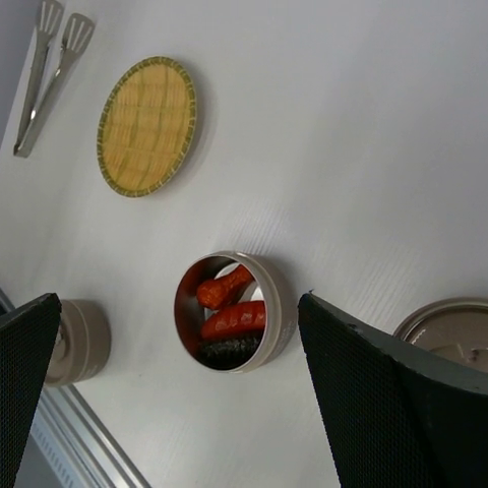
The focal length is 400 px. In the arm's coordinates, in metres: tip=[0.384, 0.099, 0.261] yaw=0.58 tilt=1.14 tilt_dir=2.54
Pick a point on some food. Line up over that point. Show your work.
Food: at (219, 292)
Where the gripper would land: (361, 300)
Offset right in the picture ≈ -0.126 m
Offset up in the picture ≈ 0.007 m
Picture right, in the arm's axes = (cos(yaw), sin(yaw)) = (cos(0.58), sin(0.58)) = (0.836, 0.548)
Picture up, in the arm's axes = (-sin(yaw), cos(yaw)) = (-0.548, 0.836)
Move = offset right * picture right + offset up * picture up = -0.126 * (0.836, 0.548) + 0.007 * (-0.548, 0.836) = (-0.109, -0.063) m
Target = tip + move = (0.384, 0.099) + (-0.109, -0.063) = (0.275, 0.036) m
Length of the move = sqrt((-0.109)^2 + (-0.063)^2) = 0.126 m
Lined up before the move (within 0.02 m)? 0.126 >= 0.02, so no
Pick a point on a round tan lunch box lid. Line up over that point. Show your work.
Round tan lunch box lid: at (82, 343)
Where the gripper would land: (361, 300)
Offset right in the picture ≈ -0.335 m
Offset up in the picture ≈ -0.058 m
Picture right, in the arm's axes = (cos(yaw), sin(yaw)) = (cos(0.58), sin(0.58)) = (0.836, 0.548)
Picture up, in the arm's axes = (-sin(yaw), cos(yaw)) = (-0.548, 0.836)
Move = offset right * picture right + offset up * picture up = -0.335 * (0.836, 0.548) + (-0.058) * (-0.548, 0.836) = (-0.248, -0.232) m
Target = tip + move = (0.384, 0.099) + (-0.248, -0.232) = (0.136, -0.133) m
Length of the move = sqrt((-0.248)^2 + (-0.232)^2) = 0.340 m
Lined up before the move (within 0.02 m)? 0.340 >= 0.02, so no
